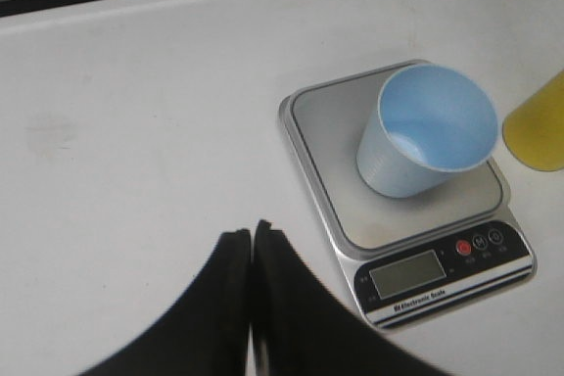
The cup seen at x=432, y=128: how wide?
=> 9.3 cm
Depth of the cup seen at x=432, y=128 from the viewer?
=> 34.4 cm
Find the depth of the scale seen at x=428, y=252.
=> 36.1 cm
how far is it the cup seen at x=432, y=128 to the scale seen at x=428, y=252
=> 9.3 cm
